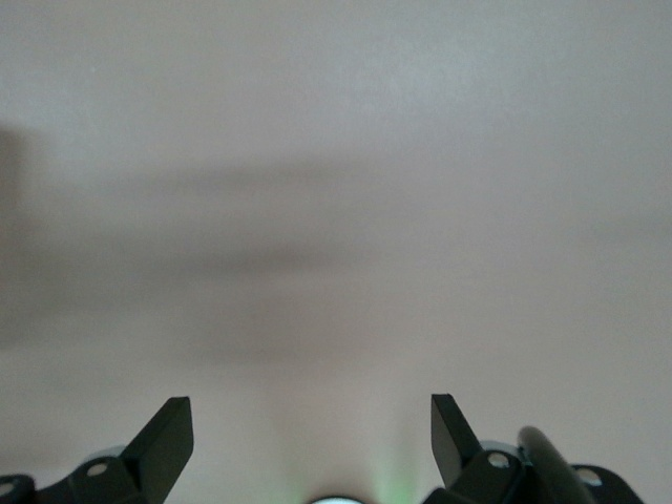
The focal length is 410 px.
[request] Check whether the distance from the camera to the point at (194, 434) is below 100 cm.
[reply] Yes
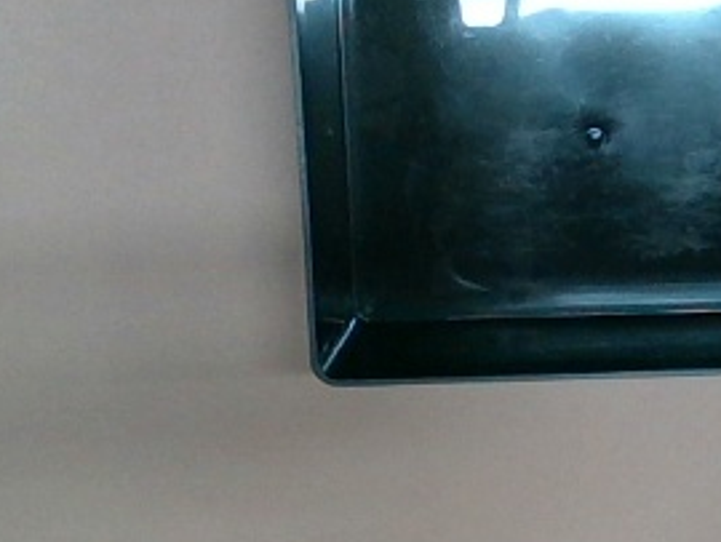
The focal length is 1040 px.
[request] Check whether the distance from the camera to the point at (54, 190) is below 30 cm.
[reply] No
